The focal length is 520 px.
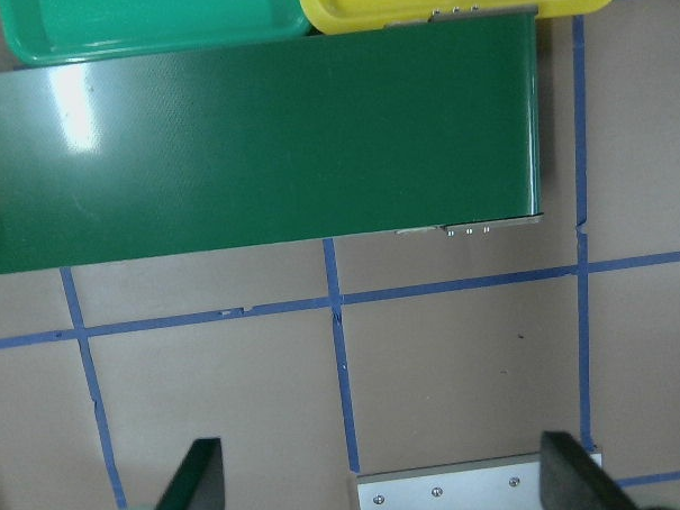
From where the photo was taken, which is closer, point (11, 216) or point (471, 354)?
point (11, 216)

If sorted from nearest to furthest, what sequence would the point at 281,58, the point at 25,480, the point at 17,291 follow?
1. the point at 281,58
2. the point at 17,291
3. the point at 25,480

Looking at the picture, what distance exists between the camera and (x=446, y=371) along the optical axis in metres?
0.517

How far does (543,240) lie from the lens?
19.32 inches

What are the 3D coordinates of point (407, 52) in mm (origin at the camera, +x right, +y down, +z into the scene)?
(49, -149, 384)

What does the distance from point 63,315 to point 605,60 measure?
0.545 metres

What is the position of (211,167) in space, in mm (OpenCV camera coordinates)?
(-97, -66, 398)

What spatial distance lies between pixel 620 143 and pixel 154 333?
0.467 metres

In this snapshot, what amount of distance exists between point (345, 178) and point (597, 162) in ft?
0.796

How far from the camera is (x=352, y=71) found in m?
0.386

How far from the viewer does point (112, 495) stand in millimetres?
539

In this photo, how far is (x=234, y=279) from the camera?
1.611 feet

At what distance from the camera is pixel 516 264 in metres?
0.495

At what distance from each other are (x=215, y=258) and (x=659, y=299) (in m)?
0.428

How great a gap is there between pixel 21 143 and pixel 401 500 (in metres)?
0.474

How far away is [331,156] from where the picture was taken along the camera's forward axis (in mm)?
398

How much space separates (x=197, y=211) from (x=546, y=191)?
310 millimetres

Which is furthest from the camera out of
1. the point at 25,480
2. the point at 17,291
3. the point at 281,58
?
the point at 25,480

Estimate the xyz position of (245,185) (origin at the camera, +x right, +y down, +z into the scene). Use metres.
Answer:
(-0.072, -0.053, 0.401)

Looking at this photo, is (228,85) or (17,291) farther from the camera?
(17,291)

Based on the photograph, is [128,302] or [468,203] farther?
[128,302]

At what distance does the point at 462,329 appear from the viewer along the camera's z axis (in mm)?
508

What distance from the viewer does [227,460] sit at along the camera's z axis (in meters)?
0.533
